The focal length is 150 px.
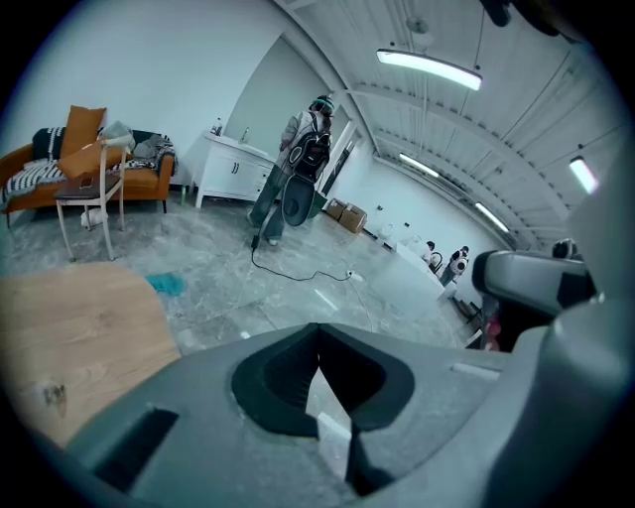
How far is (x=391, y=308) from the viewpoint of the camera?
5.410 ft

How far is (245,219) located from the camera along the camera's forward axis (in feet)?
5.681

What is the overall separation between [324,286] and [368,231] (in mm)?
4496

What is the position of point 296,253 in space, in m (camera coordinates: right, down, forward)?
(-0.231, 0.064, 1.677)

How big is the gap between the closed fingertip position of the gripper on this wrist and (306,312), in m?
1.019

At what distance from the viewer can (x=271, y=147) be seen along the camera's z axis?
7.004 feet

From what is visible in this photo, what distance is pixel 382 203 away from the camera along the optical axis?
4994 millimetres

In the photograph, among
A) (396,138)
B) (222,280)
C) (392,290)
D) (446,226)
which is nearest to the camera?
(222,280)

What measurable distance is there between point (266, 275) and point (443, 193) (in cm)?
531.1

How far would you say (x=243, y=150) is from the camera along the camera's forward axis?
4.571 feet

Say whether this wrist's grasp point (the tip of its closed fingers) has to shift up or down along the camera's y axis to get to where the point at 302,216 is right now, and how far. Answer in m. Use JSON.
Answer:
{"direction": "up", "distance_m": 0.355}

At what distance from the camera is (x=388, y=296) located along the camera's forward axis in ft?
5.696

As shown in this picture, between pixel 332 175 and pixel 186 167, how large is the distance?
3630 millimetres

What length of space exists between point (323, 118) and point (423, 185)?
470.8cm

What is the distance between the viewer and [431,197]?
408.4 centimetres

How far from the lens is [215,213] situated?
1497mm

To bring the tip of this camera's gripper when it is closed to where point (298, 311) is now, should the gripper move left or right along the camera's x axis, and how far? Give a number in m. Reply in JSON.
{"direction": "left", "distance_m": 0.138}

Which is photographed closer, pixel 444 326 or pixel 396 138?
pixel 444 326

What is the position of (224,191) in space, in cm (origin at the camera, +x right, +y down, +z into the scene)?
(-109.3, -66.6, 156.6)

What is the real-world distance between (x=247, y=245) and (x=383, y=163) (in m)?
5.413

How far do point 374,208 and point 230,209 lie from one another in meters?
4.780

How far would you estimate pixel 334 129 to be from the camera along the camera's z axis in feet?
9.607

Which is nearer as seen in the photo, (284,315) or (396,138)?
(284,315)

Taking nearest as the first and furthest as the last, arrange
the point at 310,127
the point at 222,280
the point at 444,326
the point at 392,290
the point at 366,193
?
the point at 222,280
the point at 310,127
the point at 392,290
the point at 444,326
the point at 366,193

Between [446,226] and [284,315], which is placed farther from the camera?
[446,226]

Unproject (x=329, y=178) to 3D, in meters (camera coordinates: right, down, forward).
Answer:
(0.381, -2.005, 4.072)

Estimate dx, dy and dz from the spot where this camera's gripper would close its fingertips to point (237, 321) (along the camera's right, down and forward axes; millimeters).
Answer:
(-443, 357, 613)
